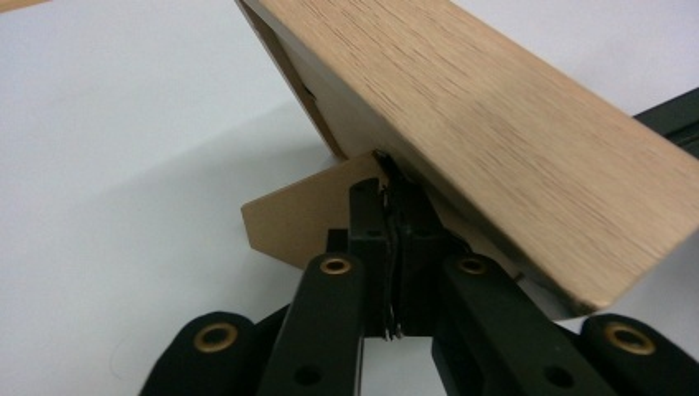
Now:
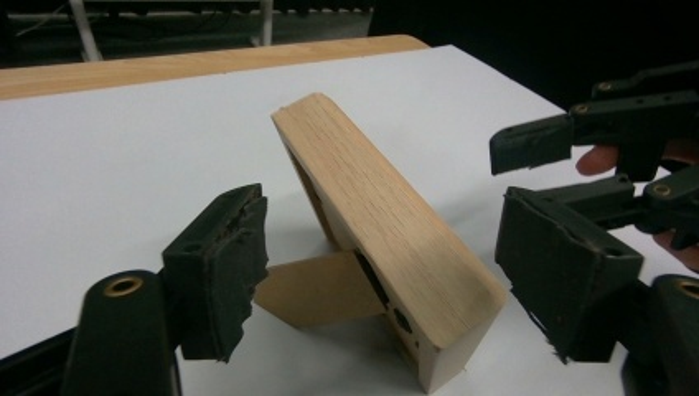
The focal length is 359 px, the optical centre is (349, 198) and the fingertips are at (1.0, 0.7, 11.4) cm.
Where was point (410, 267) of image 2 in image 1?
[487, 139]
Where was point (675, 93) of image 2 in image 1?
out of view
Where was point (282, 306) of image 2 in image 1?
[283, 246]
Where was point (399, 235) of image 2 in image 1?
[462, 93]
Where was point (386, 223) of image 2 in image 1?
[431, 76]
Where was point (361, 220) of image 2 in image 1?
[382, 79]
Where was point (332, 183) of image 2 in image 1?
[317, 28]
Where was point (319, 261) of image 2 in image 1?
[319, 177]
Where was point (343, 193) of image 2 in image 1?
[341, 41]
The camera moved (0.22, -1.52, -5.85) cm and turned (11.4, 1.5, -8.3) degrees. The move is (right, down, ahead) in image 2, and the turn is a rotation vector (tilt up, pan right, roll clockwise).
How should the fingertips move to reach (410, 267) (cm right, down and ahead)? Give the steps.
In image 1: (487, 139)
Lens distortion: small
Without the rotation = (487, 139) rotated by (-11.4, -1.5, 8.3) degrees = (477, 230)
Shift in x = 477 - 410 = 67 px
Pixels from centre = 477 - 349 = 128 px
Depth = (focal length * move right - pixels from centre * move ahead) / shift = (359 * 0.22 - 128 * (-5.85)) / 67 = (78.98 - (-748.8)) / 67 = 827.78 / 67 = 12.4 cm
Right of the camera = (x - centre x) * depth / focal length = (410 - 349) * 12.4 / 359 = 2.1 cm
Down from the camera = (y - centre y) * depth / focal length = (267 - 198) * 12.4 / 359 = 2.4 cm
Offset = (right, down, depth) - fingertips = (2.1, 2.4, 12.4) - (1.0, 0.7, 11.4) = (1.1, 1.7, 1.0) cm
Is that point where the fingertips would close? no
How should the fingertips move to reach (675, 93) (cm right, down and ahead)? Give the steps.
In image 1: out of view, so can't triangulate
Depth by eye ~ 16.6 cm
Right of the camera = (x - centre x) * depth / focal length = (675 - 349) * 16.6 / 359 = 15.1 cm
Down from the camera = (y - centre y) * depth / focal length = (93 - 198) * 16.6 / 359 = -4.9 cm
Offset = (right, down, depth) - fingertips = (15.1, -4.9, 16.6) - (1.0, 0.7, 11.4) = (14.1, -5.6, 5.2) cm
Is that point where the fingertips would close? no
